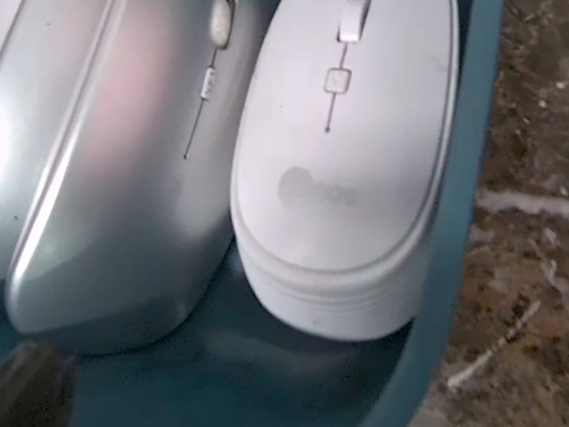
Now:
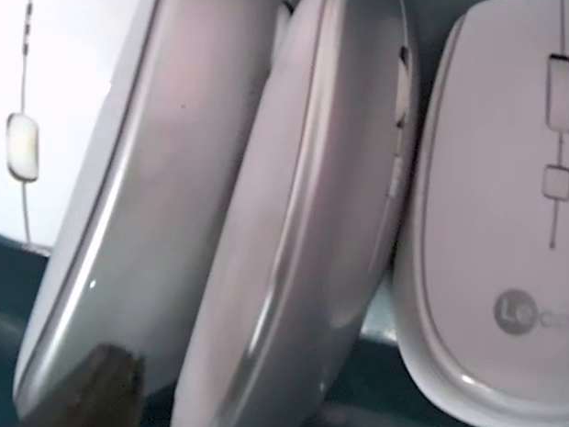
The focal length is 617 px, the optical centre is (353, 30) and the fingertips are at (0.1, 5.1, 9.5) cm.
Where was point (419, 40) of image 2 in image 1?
out of view
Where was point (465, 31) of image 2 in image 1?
out of view
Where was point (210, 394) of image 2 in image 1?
[33, 221]
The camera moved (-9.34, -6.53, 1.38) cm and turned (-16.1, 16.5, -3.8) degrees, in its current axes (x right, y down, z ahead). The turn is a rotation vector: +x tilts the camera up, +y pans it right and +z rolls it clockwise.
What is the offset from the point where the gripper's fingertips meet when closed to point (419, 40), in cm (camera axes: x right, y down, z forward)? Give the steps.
Same point in image 1: out of view, so can't triangulate
Estimated depth: about 16.8 cm
Right of the camera = (x - centre x) * depth / focal length = (419 - 353) * 16.8 / 617 = 1.8 cm
Down from the camera = (y - centre y) * depth / focal length = (40 - 30) * 16.8 / 617 = 0.3 cm
From the fingertips = (right, down, depth) - fingertips = (1.8, 0.3, 16.8) - (0.1, 5.1, 9.5) = (1.7, -4.8, 7.3) cm
Would closing now pinch that exact spot? no
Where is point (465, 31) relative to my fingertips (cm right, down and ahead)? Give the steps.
Same point in image 1: out of view, so can't triangulate
Estimated depth: about 14.9 cm
Right of the camera = (x - centre x) * depth / focal length = (465 - 353) * 14.9 / 617 = 2.7 cm
Down from the camera = (y - centre y) * depth / focal length = (31 - 30) * 14.9 / 617 = 0.0 cm
From the fingertips = (right, down, depth) - fingertips = (2.7, 0.0, 14.9) - (0.1, 5.1, 9.5) = (2.6, -5.1, 5.4) cm
Would closing now pinch that exact spot? no
